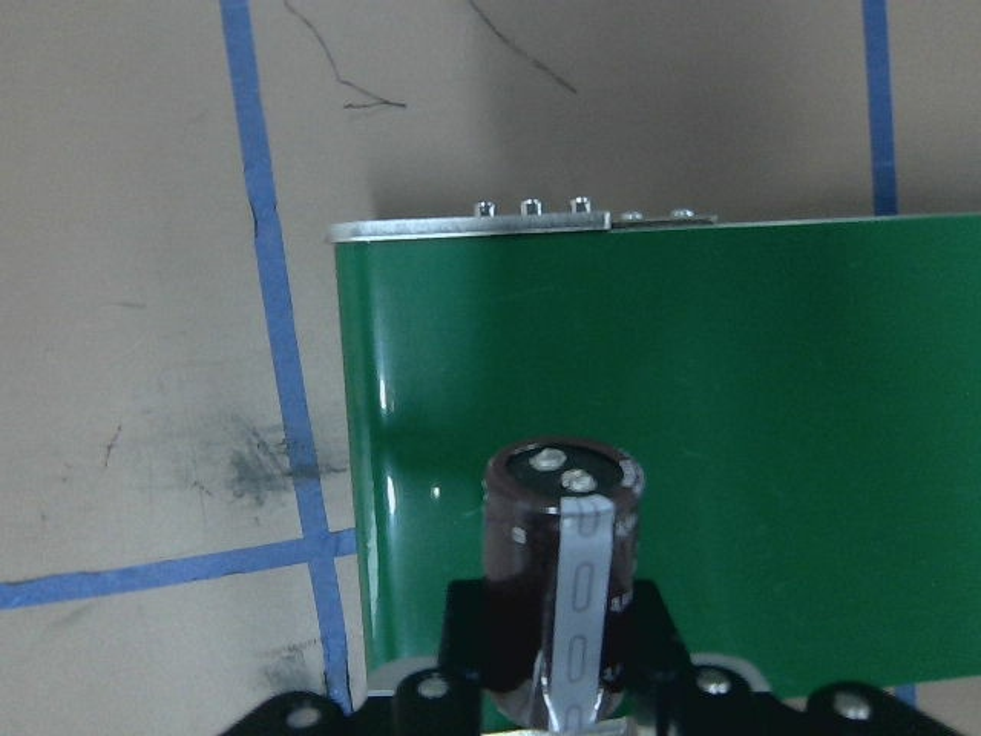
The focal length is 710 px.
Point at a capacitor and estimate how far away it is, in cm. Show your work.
Pixel: (563, 494)
Edge pixels: (484, 582), (631, 585)
Span in pixels = sqrt((631 - 484)**2 + (585 - 582)**2) = 147 px
Actual span ~ 2.8 cm
Depth = focal length * actual span / span in pixels = 710 * 2.8 / 147 = 13.5 cm
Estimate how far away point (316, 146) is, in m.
0.263
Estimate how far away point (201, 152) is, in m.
0.260
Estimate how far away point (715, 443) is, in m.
0.217
